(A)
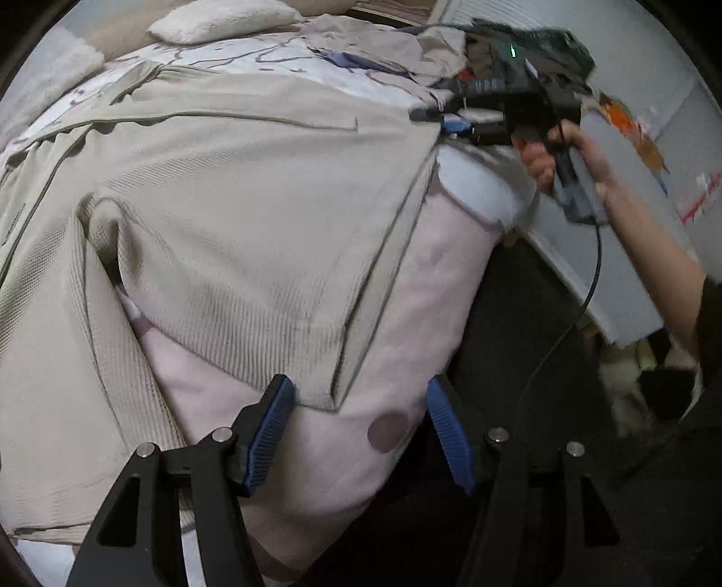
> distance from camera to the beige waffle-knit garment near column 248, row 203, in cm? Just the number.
15.1
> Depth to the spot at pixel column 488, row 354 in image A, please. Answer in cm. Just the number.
16.7
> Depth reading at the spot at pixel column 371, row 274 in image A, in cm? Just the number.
15.0
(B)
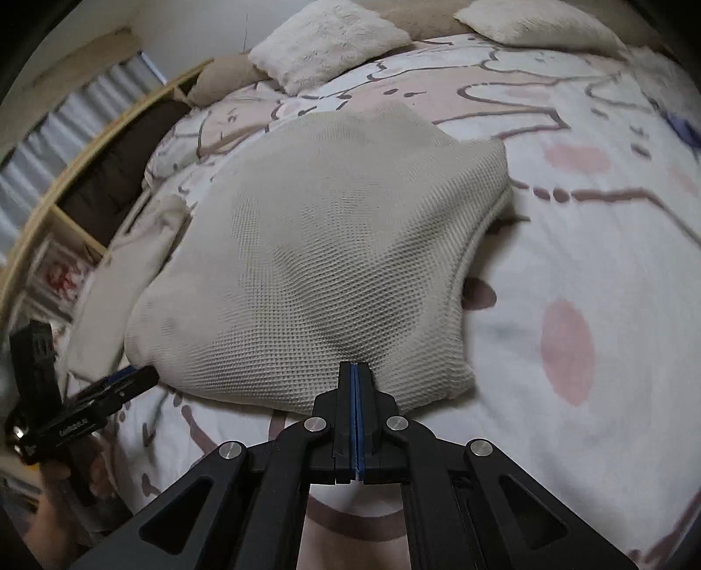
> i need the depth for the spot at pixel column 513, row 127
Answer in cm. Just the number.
17.5
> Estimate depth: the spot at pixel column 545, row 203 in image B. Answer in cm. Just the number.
12.6
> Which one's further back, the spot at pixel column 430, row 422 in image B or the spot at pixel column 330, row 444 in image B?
spot at pixel column 430, row 422 in image B
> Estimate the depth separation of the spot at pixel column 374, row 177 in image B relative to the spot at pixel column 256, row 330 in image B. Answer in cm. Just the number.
2.3
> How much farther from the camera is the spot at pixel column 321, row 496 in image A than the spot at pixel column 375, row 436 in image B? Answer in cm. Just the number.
2.7
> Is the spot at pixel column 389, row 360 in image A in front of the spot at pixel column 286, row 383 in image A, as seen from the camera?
no
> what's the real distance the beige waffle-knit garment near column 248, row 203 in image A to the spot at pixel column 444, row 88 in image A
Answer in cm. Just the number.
51.6
